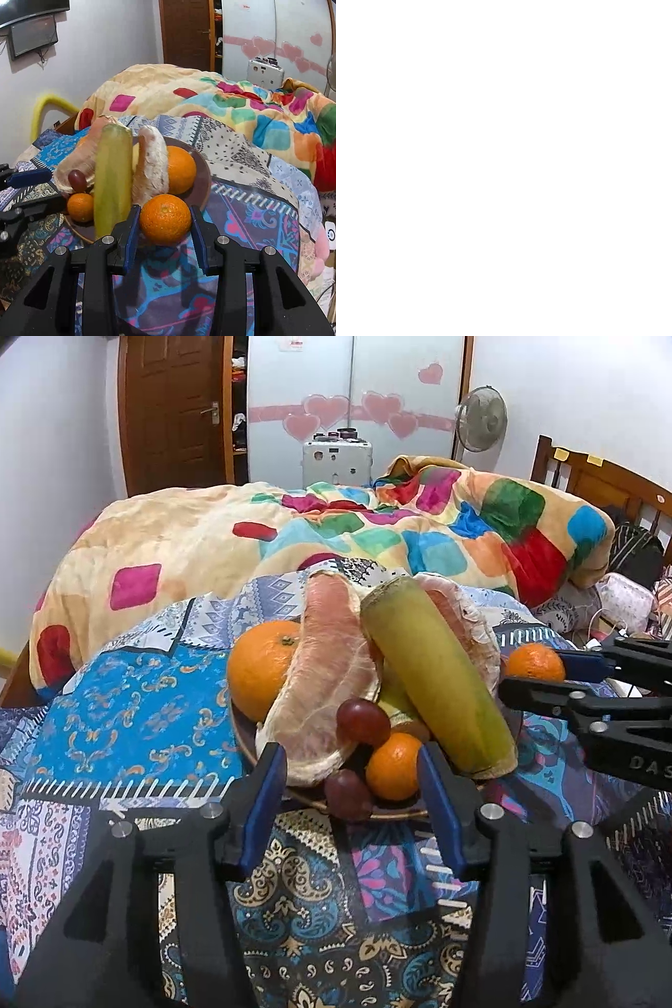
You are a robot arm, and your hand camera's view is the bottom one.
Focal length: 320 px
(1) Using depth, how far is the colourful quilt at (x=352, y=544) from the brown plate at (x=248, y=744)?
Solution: 0.430 m
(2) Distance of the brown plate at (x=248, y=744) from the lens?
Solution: 0.165 m
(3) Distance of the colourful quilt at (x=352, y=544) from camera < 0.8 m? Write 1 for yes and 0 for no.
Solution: 1
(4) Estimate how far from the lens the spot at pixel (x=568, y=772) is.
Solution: 0.163 m
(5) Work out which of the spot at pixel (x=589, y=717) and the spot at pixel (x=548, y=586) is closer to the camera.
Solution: The spot at pixel (x=589, y=717)
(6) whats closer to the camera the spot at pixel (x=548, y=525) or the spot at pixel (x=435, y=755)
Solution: The spot at pixel (x=435, y=755)
